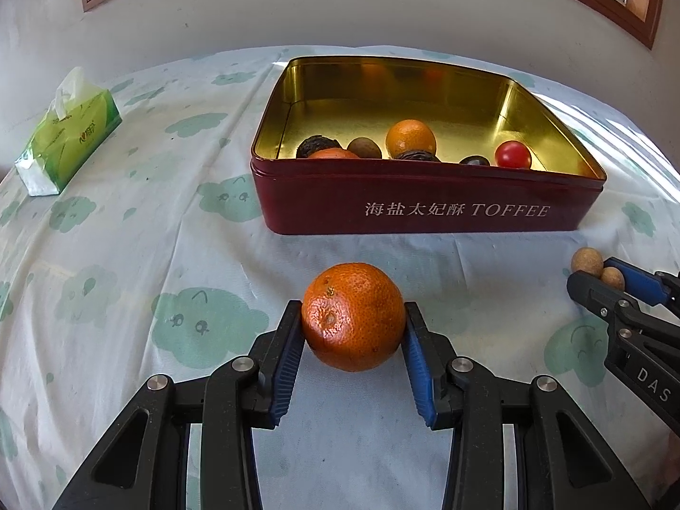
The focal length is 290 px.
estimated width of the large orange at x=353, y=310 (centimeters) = 3.8
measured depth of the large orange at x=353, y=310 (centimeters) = 9.7
